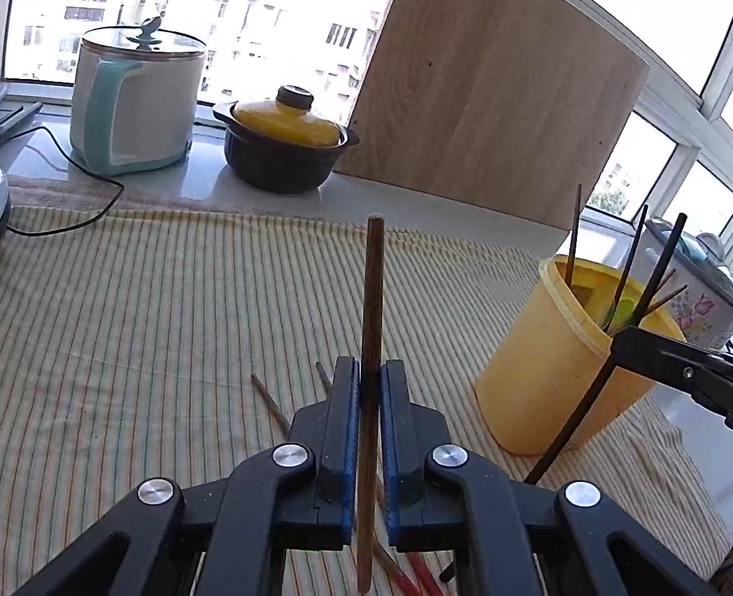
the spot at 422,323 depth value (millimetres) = 429
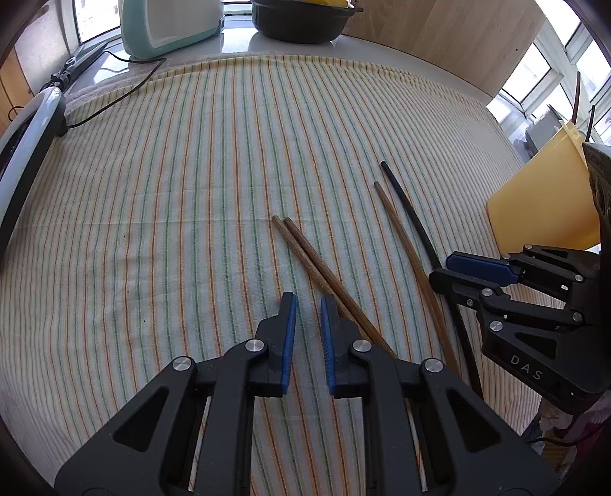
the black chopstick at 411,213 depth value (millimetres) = 166
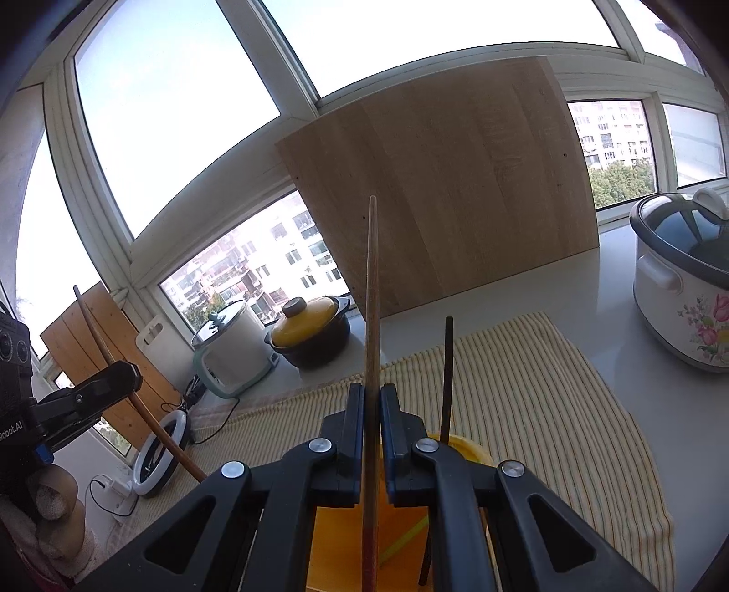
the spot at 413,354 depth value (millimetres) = 443
